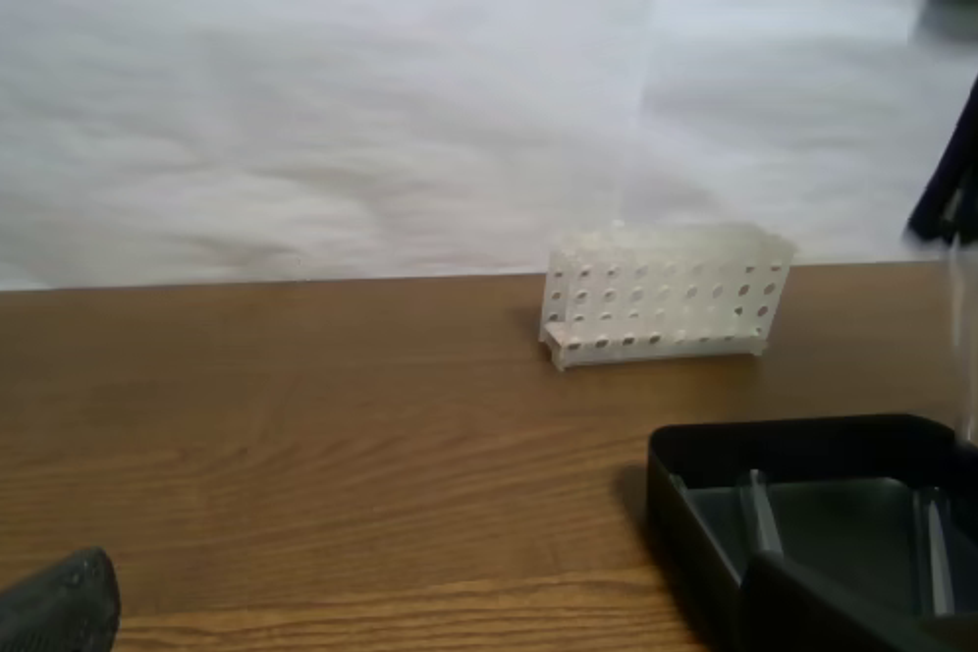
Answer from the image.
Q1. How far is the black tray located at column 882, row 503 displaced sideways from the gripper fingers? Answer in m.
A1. It's 0.257m to the right.

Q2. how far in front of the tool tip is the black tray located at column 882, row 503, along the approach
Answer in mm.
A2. Estimated 223mm.

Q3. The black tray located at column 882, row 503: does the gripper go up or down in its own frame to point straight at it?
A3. Shift down.

